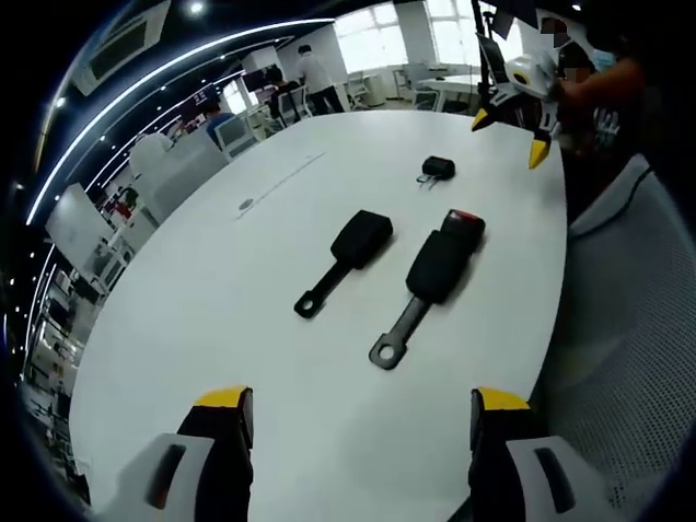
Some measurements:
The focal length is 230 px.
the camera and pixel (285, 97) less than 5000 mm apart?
yes

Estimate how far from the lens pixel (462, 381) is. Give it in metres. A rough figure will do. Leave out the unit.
0.17

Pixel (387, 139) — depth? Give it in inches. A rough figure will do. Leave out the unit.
21

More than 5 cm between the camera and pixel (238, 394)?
yes

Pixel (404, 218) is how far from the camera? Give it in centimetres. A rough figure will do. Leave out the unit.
32

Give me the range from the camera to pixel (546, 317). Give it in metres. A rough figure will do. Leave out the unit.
0.17

